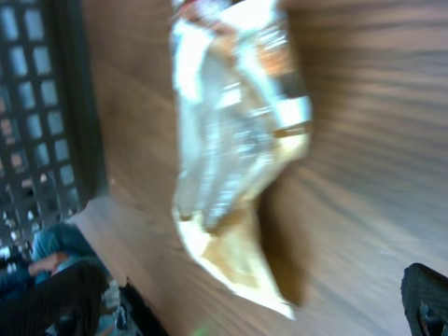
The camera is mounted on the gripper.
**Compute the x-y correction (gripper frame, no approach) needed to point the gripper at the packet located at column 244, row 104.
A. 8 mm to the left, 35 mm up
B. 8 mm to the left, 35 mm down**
A. 8 mm to the left, 35 mm up

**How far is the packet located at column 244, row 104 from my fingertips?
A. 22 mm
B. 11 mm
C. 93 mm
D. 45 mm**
C. 93 mm

